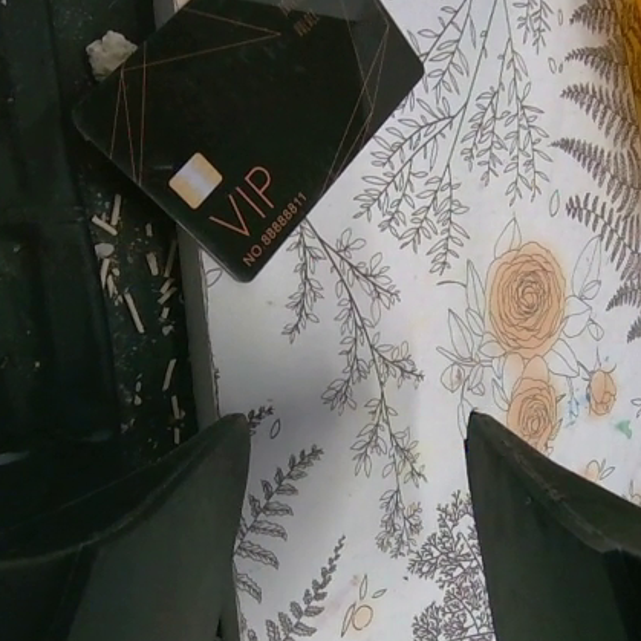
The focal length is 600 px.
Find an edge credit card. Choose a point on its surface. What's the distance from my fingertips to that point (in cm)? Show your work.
Where the fingertips would meet: at (354, 428), depth ≈ 14.9 cm
Edge credit card: at (248, 121), depth ≈ 14.7 cm
Ahead = object depth - fingertip depth = 14.7 - 14.9 = -0.2 cm
Right of the fingertips ≈ -2.6 cm
Down from the fingertips ≈ -7.5 cm
Total distance = √(ahead² + right² + down²) = √((-0.2)² + (-2.6)² + (-7.5)²) = 7.9 cm
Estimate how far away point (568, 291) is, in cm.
21.9
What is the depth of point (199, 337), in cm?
15.2
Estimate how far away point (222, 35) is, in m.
0.142
